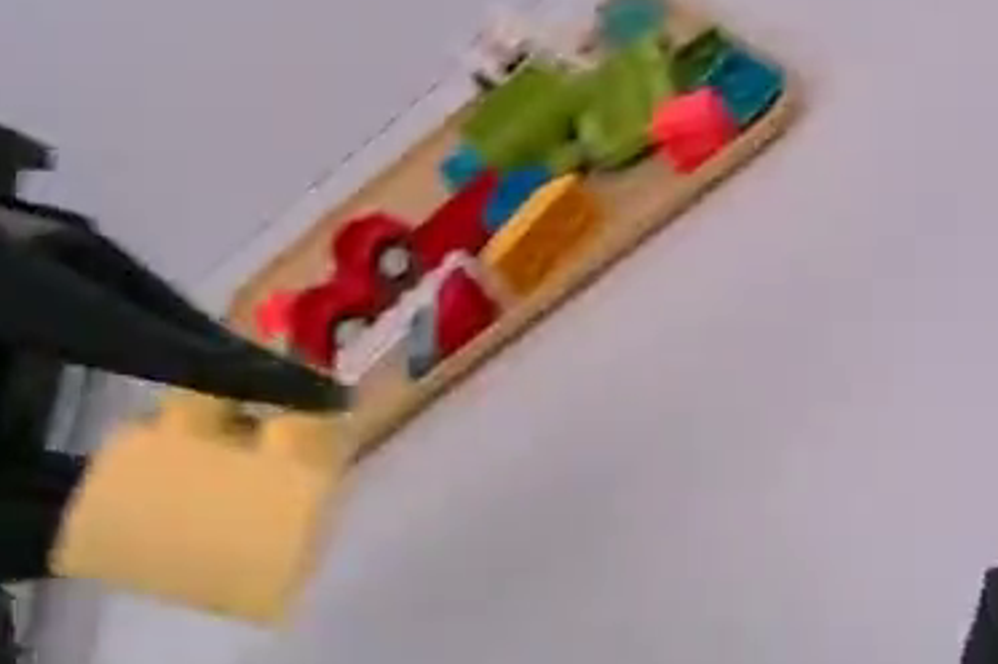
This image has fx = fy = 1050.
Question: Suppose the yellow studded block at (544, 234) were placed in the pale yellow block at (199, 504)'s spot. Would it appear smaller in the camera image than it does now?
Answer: no

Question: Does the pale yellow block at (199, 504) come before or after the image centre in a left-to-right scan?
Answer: before

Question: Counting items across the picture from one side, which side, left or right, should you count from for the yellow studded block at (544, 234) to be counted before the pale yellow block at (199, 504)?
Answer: right

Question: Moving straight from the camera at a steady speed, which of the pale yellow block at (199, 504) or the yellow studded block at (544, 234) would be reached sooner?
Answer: the pale yellow block

